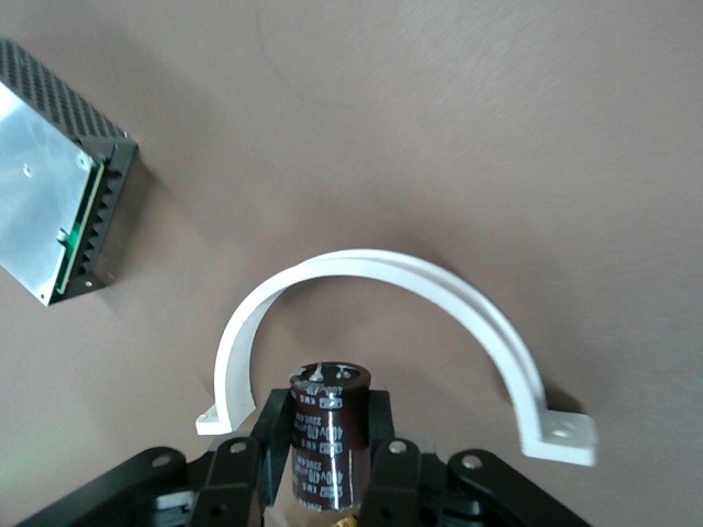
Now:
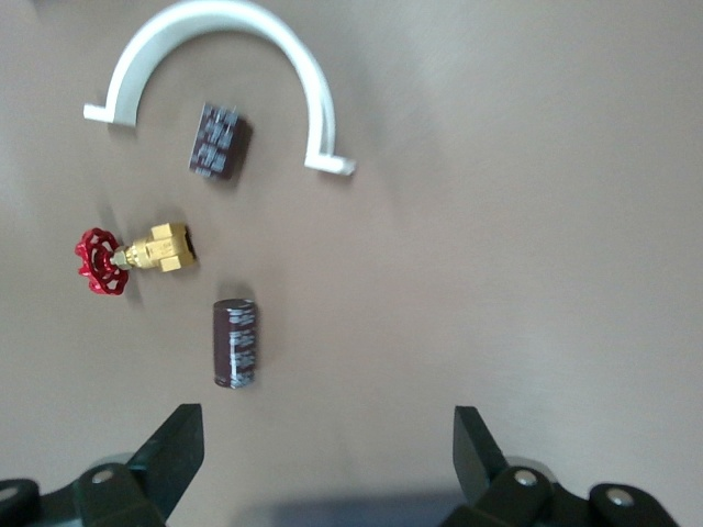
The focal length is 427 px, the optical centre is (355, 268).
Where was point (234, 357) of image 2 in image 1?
out of view
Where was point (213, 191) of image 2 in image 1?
hidden
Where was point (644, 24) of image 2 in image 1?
out of view
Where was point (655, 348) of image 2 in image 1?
out of view
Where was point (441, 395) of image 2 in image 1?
out of view
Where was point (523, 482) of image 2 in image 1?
on the gripper
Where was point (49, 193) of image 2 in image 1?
hidden
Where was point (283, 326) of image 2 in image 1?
out of view
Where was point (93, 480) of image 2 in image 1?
on the gripper
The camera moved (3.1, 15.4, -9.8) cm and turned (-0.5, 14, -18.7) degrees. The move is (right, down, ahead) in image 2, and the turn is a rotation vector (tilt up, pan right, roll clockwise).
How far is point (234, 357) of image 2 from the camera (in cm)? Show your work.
In image 1: out of view, so can't triangulate
Depth by eye: about 31.0 cm
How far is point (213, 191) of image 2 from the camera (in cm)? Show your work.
In image 1: hidden, so can't triangulate
Depth by eye: about 32.2 cm
